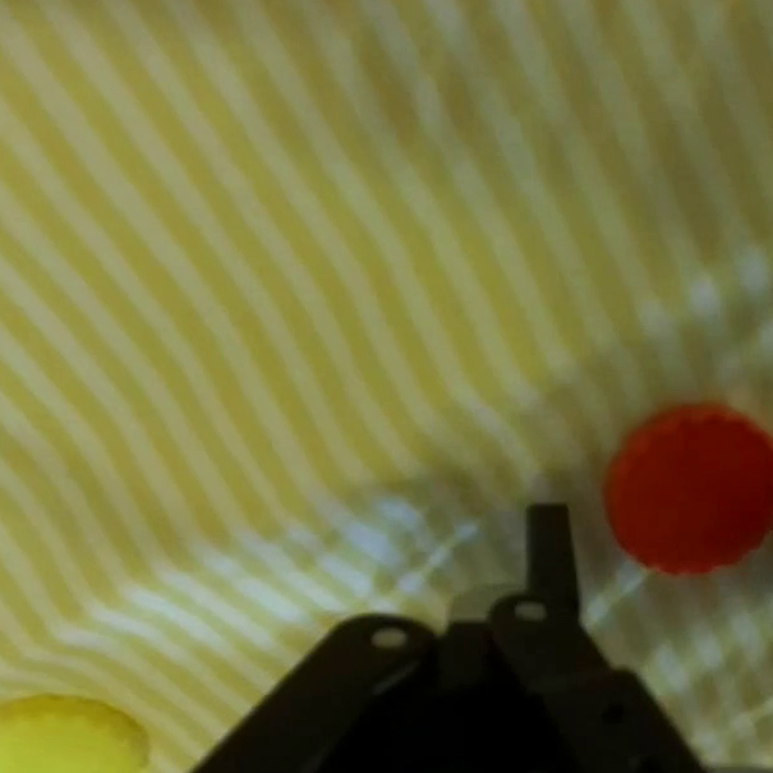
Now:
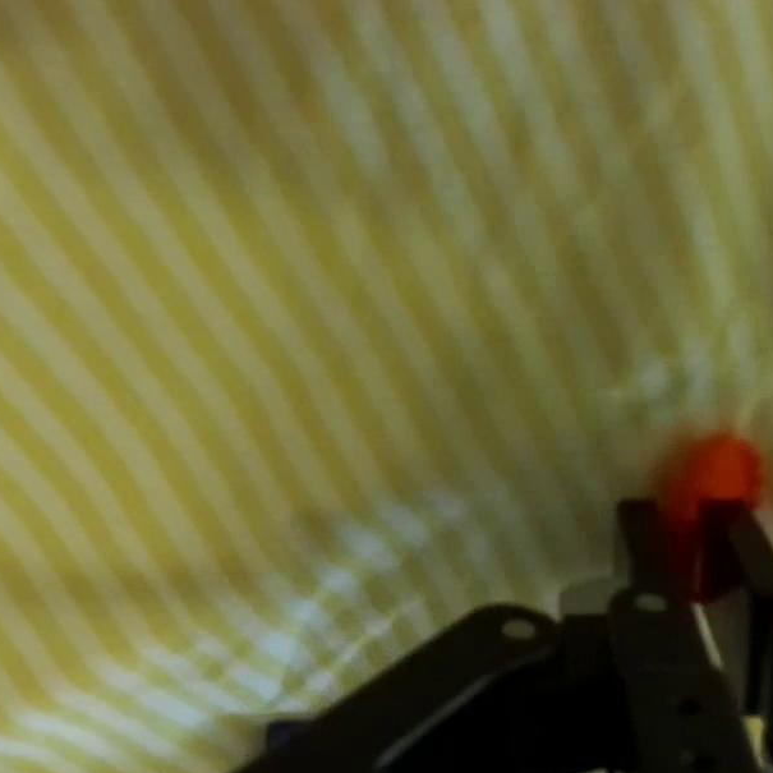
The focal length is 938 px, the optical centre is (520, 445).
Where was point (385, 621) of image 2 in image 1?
[474, 522]
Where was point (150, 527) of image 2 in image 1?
[243, 411]
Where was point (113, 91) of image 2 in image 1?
out of view
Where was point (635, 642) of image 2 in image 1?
on the gripper
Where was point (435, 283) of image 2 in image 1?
[520, 160]
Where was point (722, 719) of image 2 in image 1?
on the gripper
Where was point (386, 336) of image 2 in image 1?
[470, 218]
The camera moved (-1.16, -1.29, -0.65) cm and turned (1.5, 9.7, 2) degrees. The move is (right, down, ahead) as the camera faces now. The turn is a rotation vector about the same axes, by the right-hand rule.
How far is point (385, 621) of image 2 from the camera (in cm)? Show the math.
In image 1: (474, 522)
Lens distortion: small
Without the rotation = (474, 522) rotated by (-1.5, -9.7, -2) degrees = (315, 553)
Parallax in x = 315 - 385 = -70 px
Pixels from centre = 315 - 520 = -205 px
Depth = (focal length * move right - pixels from centre * move ahead) / parallax = (938 * (-1.16) - (-205) * (-0.65)) / (-70) = (-1088.08 - 133.25) / (-70) = -1221.33 / (-70) = 17.4 cm
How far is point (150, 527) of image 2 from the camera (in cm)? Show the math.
In image 1: (243, 411)
Lens distortion: small
Without the rotation = (243, 411) rotated by (-1.5, -9.7, -2) degrees = (59, 447)
Parallax in x = 59 - 150 = -91 px
Pixels from centre = 59 - 520 = -461 px
Depth = (focal length * move right - pixels from centre * move ahead) / parallax = (938 * (-1.16) - (-461) * (-0.65)) / (-91) = (-1088.08 - 299.65) / (-91) = -1387.73 / (-91) = 15.2 cm
